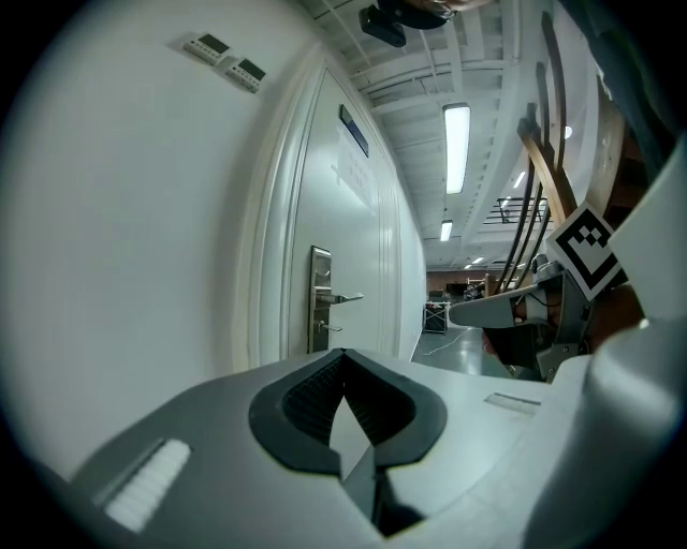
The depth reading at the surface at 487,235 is 130 in.
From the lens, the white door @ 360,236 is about 24 in away.
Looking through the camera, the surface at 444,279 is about 170 in away.
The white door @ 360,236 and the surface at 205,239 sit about 20 in from each other.
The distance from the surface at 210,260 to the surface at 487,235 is 198 in.
